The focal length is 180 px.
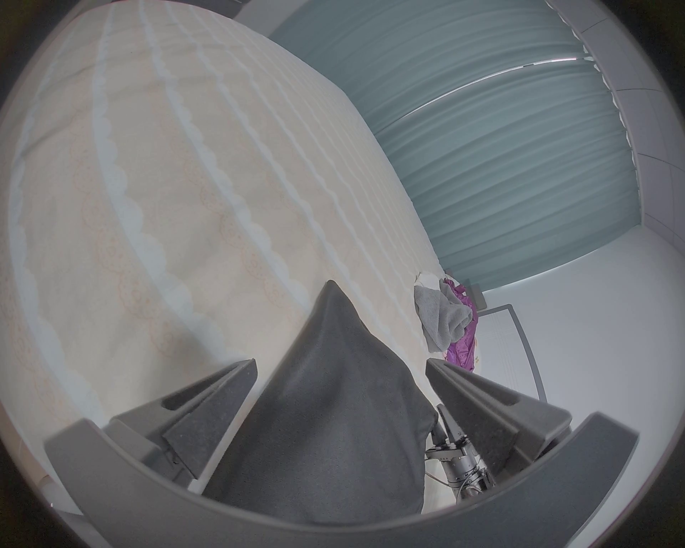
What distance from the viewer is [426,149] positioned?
3.818 ft

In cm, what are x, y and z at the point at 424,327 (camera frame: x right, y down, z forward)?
(19.2, 12.3, 40.1)

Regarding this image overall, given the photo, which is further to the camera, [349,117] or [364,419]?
[349,117]

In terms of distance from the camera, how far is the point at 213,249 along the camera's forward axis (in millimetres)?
108

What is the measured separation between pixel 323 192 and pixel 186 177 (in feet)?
0.567

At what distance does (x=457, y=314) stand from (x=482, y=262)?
142.8cm

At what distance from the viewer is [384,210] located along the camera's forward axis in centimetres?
46.3

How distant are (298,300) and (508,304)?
1773mm

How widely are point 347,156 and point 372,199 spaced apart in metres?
0.116

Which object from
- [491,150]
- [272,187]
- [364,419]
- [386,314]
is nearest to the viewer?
[364,419]

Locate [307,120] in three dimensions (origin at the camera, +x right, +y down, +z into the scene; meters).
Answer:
(-0.065, -0.292, 0.286)

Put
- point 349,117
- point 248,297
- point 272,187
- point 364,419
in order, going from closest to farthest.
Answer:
1. point 248,297
2. point 364,419
3. point 272,187
4. point 349,117

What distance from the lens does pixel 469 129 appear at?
0.958 meters

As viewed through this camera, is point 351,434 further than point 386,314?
No

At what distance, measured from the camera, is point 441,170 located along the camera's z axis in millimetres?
1202

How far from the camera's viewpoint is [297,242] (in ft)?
0.574

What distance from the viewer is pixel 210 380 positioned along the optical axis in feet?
0.206

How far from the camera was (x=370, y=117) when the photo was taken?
46.07 inches

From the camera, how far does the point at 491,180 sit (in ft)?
3.531

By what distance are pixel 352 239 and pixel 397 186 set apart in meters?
0.773

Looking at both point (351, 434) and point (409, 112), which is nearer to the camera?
point (351, 434)

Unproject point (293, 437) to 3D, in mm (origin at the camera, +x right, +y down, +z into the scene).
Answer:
(-32, 106, 94)

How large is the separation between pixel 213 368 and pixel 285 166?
0.211 m
